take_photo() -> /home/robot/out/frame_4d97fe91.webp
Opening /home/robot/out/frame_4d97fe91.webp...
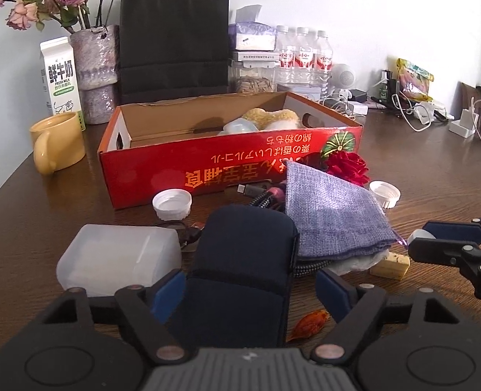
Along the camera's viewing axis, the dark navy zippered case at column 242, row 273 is 6.5 inches out.
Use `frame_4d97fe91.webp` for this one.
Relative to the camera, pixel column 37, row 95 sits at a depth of 23.0 inches.
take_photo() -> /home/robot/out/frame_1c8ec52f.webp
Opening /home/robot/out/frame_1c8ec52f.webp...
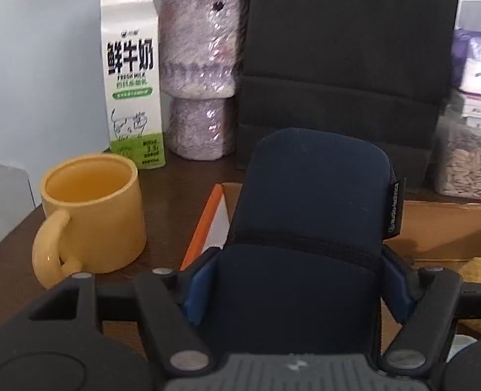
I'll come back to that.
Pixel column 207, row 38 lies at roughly 16.7 inches from the camera.
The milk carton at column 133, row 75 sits 16.7 inches from the camera.
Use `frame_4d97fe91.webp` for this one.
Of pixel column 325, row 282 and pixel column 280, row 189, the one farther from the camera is pixel column 280, row 189.
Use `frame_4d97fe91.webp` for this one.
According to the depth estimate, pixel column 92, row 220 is 10.7 inches from the camera.
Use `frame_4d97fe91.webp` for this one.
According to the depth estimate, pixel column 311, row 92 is 25.7 inches from the camera.
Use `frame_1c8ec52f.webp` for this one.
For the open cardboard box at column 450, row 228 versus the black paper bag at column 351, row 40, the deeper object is the black paper bag.
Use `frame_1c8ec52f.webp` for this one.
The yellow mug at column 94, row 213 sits 11.2 inches from the camera.
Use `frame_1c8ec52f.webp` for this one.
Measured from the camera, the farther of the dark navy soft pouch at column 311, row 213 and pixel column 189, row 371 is the dark navy soft pouch at column 311, row 213.
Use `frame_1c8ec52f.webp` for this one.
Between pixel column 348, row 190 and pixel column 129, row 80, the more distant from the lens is pixel column 129, row 80.
